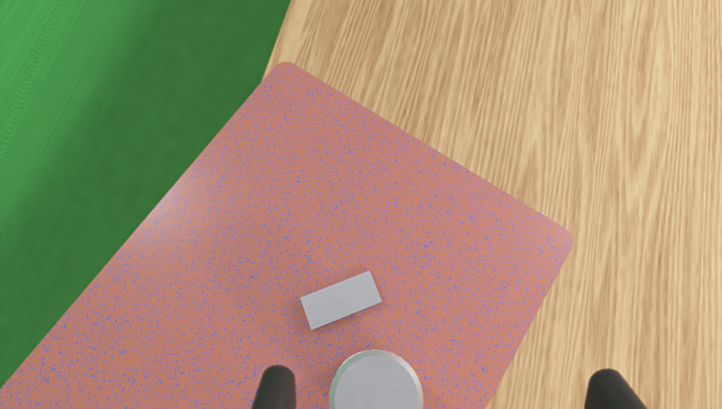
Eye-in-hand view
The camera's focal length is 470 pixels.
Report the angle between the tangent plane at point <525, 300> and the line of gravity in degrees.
90 degrees

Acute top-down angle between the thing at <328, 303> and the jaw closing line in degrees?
22 degrees

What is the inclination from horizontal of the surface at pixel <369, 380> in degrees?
0 degrees

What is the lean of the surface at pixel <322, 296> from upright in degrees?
90 degrees

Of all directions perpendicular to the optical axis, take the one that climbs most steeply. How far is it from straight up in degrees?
72 degrees

